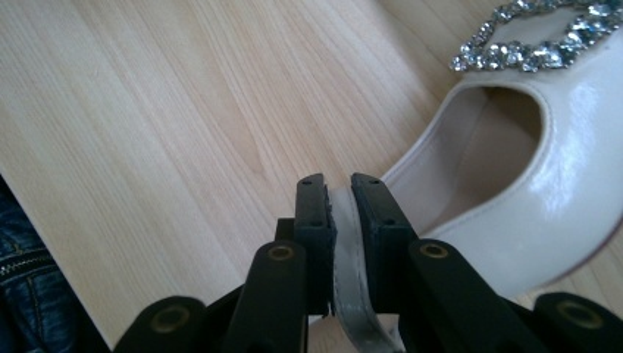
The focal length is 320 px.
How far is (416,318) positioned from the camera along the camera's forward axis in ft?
0.218

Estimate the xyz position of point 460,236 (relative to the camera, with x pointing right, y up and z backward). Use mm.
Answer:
(42, -16, -89)

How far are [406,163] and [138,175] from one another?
14.4 centimetres

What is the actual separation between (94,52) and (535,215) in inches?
8.42

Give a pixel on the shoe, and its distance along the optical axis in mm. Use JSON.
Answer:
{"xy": [529, 199], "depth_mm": 85}

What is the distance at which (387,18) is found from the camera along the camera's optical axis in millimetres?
172

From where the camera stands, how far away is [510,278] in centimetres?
8.8

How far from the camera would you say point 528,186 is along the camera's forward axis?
85mm

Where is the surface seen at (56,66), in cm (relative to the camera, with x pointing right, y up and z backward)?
(-13.9, 6.0, -17.3)

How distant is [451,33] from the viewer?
0.172 m

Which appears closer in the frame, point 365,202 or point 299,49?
point 365,202

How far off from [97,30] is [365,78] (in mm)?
148

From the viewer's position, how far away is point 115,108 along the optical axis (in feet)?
0.567

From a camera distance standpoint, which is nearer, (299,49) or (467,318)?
(467,318)

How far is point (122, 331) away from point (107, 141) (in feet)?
0.342

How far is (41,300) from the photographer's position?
0.207 meters

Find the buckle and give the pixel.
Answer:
(537, 37)

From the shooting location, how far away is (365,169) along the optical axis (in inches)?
6.80

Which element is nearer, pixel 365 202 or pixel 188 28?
pixel 365 202
